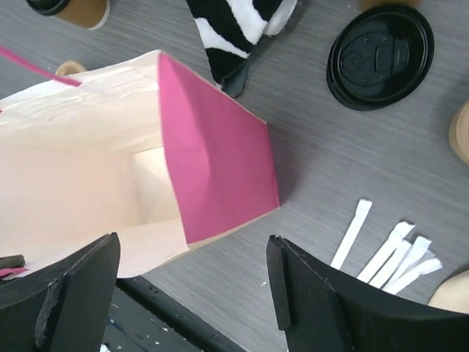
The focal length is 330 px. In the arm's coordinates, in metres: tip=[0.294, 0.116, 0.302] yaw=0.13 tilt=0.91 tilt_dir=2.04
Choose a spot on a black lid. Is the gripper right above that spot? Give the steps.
Black lid: pixel (380, 58)
Going straight down, the gripper lands at: (289, 210)
Offset right in the image ≈ 0.094 m
Offset up in the image ≈ 0.154 m
Image right, in the arm's axes = (cos(yaw), sin(yaw)) = (cos(0.13), sin(0.13)) = (0.992, 0.130)
Image up, in the arm's axes = (-sin(yaw), cos(yaw)) = (-0.130, 0.992)
Move = offset right * image right + offset up * image up = 0.094 * (0.992, 0.130) + 0.154 * (-0.130, 0.992) = (0.073, 0.165) m
New position = tip + move = (0.294, 0.116) + (0.073, 0.165) = (0.367, 0.281) m
Length of the move = sqrt(0.073^2 + 0.165^2) = 0.180 m
Lined up (within 0.02 m)? 0.180 >= 0.02, so no
